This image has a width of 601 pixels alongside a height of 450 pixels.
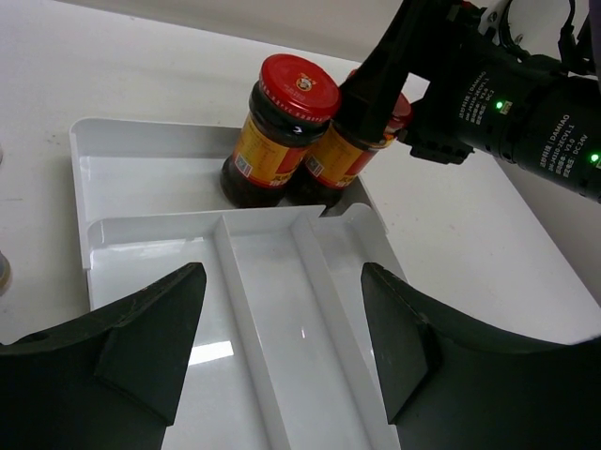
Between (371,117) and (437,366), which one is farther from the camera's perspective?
(371,117)

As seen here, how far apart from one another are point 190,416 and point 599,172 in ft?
0.915

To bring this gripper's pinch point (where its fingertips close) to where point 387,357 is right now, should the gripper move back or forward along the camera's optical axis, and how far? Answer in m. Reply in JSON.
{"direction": "back", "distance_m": 0.039}

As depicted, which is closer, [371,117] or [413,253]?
[371,117]

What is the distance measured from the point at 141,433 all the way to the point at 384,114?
0.804 ft

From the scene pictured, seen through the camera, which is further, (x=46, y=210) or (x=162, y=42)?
(x=162, y=42)

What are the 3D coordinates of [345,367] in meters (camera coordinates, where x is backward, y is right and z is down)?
(-0.308, 0.043, 0.117)

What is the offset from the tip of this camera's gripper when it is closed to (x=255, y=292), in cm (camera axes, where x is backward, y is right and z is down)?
(-16.7, -2.8, 3.7)

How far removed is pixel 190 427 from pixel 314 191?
0.745ft

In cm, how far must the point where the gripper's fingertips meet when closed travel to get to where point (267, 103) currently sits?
15.5

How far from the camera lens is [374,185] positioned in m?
0.470

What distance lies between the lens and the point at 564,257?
0.622 m

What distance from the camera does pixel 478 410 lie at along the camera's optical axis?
0.191ft

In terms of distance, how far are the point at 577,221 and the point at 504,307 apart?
0.285 m

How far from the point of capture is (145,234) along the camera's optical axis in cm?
29.0

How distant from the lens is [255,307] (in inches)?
12.15

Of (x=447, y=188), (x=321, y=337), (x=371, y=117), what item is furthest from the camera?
(x=447, y=188)

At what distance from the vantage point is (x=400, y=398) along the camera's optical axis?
9.7 cm

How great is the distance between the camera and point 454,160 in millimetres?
293

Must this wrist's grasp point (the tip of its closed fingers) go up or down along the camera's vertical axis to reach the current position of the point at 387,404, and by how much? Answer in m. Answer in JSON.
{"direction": "down", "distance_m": 0.036}

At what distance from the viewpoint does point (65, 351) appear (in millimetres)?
62

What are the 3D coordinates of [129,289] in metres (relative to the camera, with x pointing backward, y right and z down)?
(-0.274, -0.124, 0.044)

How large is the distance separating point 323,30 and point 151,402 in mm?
623

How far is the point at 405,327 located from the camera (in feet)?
0.305

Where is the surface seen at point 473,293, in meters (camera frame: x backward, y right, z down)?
(-0.439, 0.218, 0.077)

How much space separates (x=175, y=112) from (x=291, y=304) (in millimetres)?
240

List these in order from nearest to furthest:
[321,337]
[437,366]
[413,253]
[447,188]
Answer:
1. [437,366]
2. [321,337]
3. [413,253]
4. [447,188]
